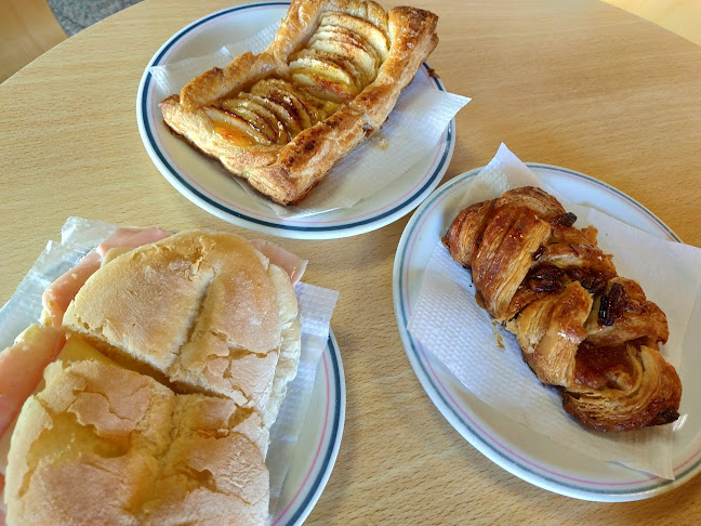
Measured point to point, the crusty bread roll at x=196, y=317 and the golden brown pastry crust at x=568, y=308 are 184 mm apart.
Physically, the golden brown pastry crust at x=568, y=308 is about 149 mm in length.
Side to side, the width of the crusty bread roll at x=196, y=317 is about 90 mm.
The golden brown pastry crust at x=568, y=308 is roughly 62 mm across.
Comparing how far the golden brown pastry crust at x=568, y=308 and the crusty bread roll at x=196, y=317 are from the camera, the nearer is the crusty bread roll.
